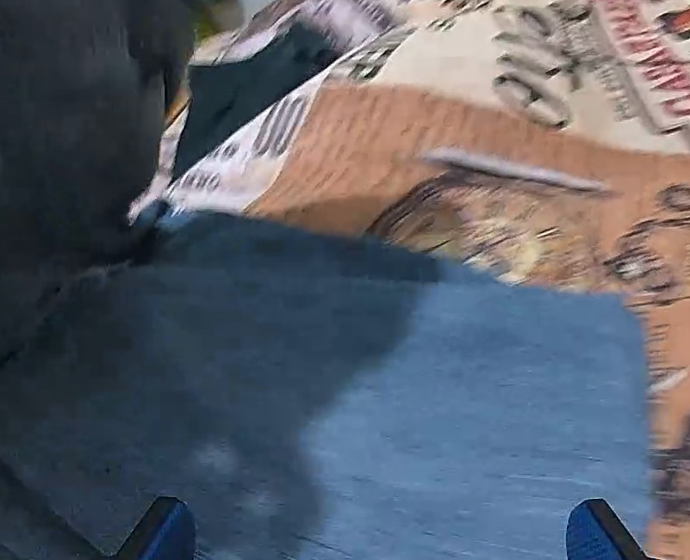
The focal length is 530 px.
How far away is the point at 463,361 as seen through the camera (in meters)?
0.20

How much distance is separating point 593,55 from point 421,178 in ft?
0.77

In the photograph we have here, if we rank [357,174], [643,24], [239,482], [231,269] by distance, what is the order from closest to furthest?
[239,482] < [231,269] < [357,174] < [643,24]

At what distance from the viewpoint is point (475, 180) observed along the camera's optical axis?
1.061 ft

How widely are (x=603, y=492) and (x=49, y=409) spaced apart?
0.22 meters

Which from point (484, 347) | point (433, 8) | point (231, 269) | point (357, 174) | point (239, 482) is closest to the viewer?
point (239, 482)

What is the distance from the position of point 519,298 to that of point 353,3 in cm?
62.7

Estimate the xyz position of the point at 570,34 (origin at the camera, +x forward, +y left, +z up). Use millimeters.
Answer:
(430, -202, 239)

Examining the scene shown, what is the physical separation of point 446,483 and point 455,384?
0.04m

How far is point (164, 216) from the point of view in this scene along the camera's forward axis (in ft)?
1.11

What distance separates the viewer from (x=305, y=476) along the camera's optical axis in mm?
167

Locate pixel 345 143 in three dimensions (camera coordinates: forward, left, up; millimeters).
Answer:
(368, 1, 97)

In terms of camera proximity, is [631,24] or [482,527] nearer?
[482,527]

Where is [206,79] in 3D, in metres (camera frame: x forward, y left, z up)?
(0.651, 0.182, 0.268)

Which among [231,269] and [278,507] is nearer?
[278,507]

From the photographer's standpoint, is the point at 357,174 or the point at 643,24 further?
the point at 643,24

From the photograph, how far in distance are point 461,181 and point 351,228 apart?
7.5 centimetres

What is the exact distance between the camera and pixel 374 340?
215mm

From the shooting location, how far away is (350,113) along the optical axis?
14.95 inches

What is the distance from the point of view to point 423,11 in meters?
0.62

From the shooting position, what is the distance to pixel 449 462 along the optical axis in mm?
164

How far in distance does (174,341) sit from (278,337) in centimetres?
4.8

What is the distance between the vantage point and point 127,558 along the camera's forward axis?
8.0cm
